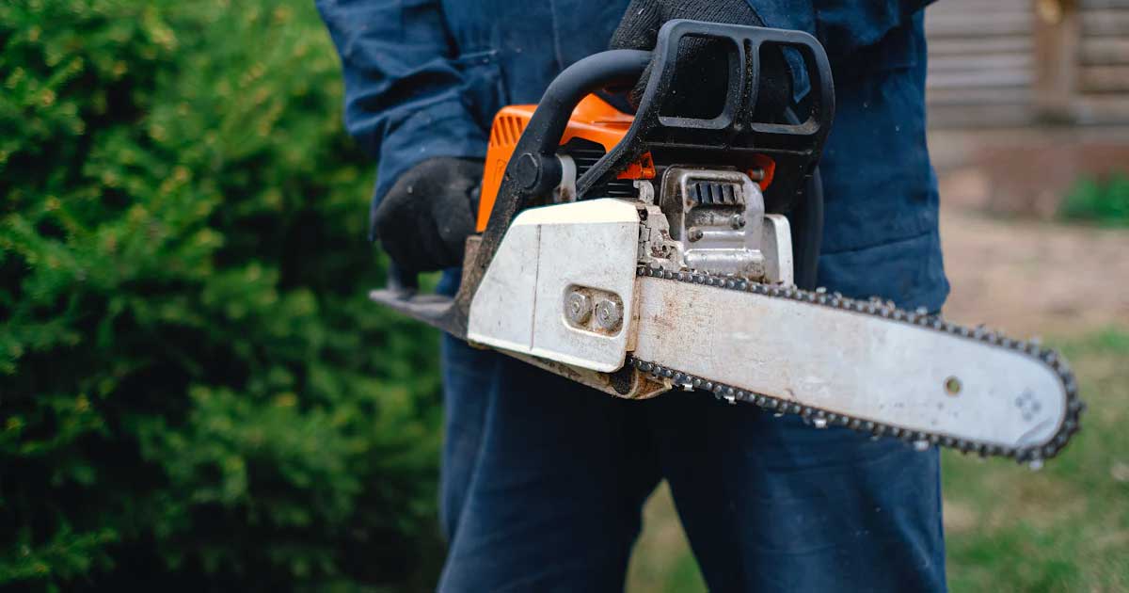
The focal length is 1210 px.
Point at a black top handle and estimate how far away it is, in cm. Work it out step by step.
Location: (733, 114)
Edge pixels: (577, 182), (832, 96)
Size in pixels = √((832 - 577)² + (182 - 96)²) = 269 px
Actual size ≈ 18.8 cm
Distance from the camera = focal length · actual size / size in pixels = 1210 · 18.8 / 269 = 84.6 cm
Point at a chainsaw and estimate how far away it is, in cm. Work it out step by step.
Location: (715, 264)
Edge pixels: (489, 162), (1071, 433)
Size in pixels = √((1071 - 489)² + (433 - 162)²) = 642 px
Actual size ≈ 44.3 cm
Distance from the camera = focal length · actual size / size in pixels = 1210 · 44.3 / 642 = 83.5 cm
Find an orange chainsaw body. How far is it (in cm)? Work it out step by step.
Location: (580, 126)
Edge pixels: (486, 149), (769, 158)
Size in pixels = √((769 - 486)² + (158 - 149)²) = 283 px
Actual size ≈ 22.0 cm
Distance from the camera = focal length · actual size / size in pixels = 1210 · 22.0 / 283 = 94.1 cm
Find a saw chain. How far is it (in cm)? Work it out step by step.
Location: (870, 424)
Edge pixels: (637, 272), (1080, 411)
Size in pixels = √((1080 - 637)² + (411 - 272)²) = 464 px
Actual size ≈ 28.6 cm
Distance from the camera = focal length · actual size / size in pixels = 1210 · 28.6 / 464 = 74.6 cm
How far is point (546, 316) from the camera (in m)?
0.877
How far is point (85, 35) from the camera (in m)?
1.308
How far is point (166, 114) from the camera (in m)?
1.392
